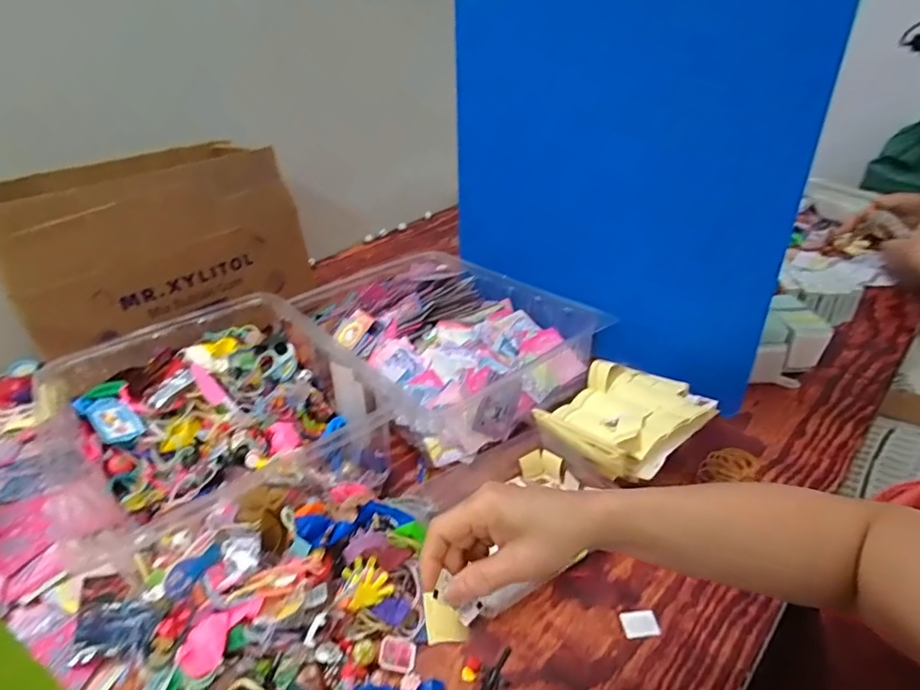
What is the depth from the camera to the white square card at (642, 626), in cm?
50.4
